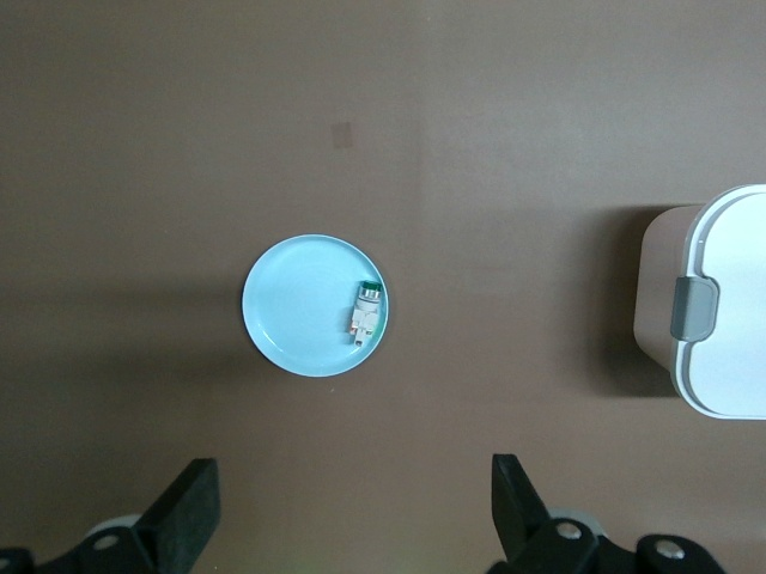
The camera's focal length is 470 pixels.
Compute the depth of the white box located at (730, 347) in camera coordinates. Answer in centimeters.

45.9 cm

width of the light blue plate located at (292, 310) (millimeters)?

188 mm

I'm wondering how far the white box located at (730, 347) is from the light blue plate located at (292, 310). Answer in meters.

0.489 m

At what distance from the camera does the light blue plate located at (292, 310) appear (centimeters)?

60.3 cm

